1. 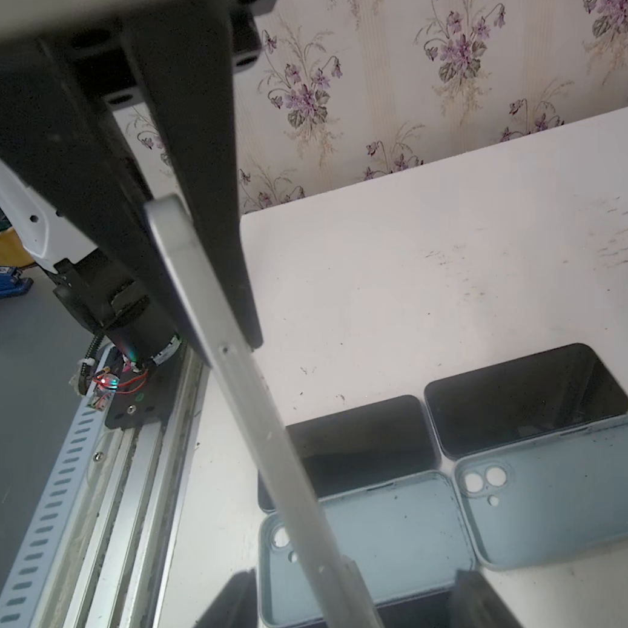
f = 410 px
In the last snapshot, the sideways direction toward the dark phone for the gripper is right.
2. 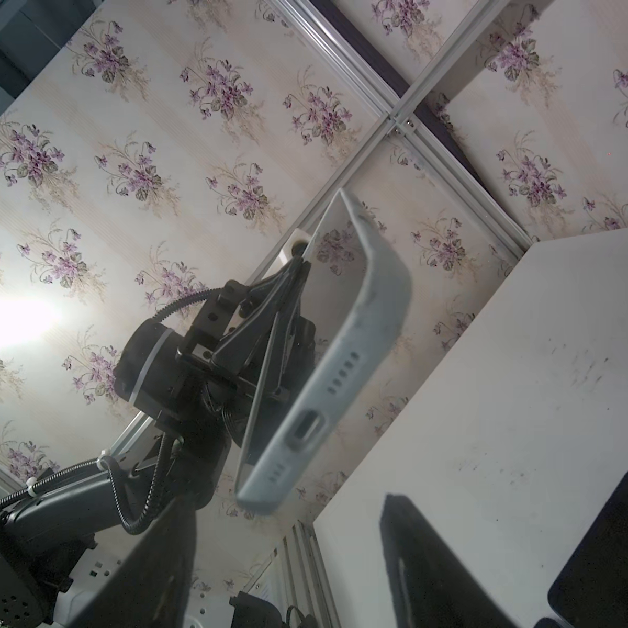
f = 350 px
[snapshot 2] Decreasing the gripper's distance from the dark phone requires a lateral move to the right.
